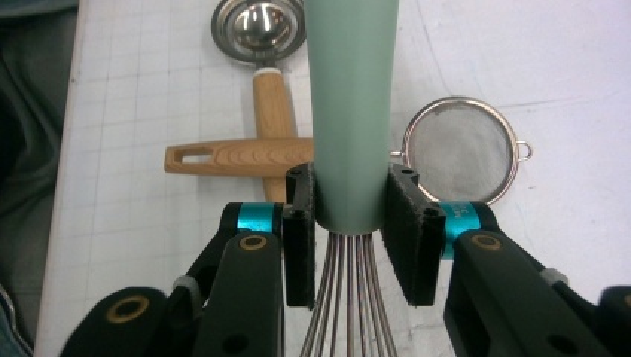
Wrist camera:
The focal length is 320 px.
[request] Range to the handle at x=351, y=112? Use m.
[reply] 0.08 metres
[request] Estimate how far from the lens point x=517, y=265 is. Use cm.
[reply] 6 centimetres
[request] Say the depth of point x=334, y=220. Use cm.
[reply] 10 centimetres
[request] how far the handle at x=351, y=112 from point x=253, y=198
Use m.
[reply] 0.14 metres
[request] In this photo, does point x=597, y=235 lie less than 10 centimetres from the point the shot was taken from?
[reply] no
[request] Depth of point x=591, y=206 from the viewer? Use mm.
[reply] 201 millimetres
